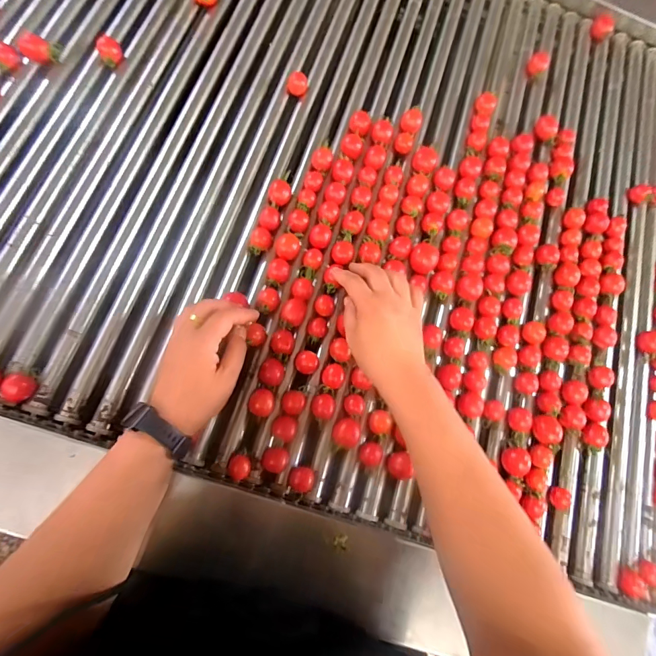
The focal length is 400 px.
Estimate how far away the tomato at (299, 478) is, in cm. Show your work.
Endpoints: (301, 466), (301, 494)
True size: about 2.9 cm
Size in pixels = 494 - 466 = 28 px
Distance = focal length * true size / size in pixels = 400 * 2.9 / 28 = 41.4 cm
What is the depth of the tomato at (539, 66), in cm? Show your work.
Endpoints: (536, 52), (536, 77)
True size: about 3.8 cm
Size in pixels = 77 - 52 = 25 px
Distance = focal length * true size / size in pixels = 400 * 3.8 / 25 = 60.8 cm
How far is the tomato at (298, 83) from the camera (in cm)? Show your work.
Endpoints: (297, 71), (297, 98)
True size: about 3.6 cm
Size in pixels = 98 - 71 = 27 px
Distance = focal length * true size / size in pixels = 400 * 3.6 / 27 = 53.3 cm
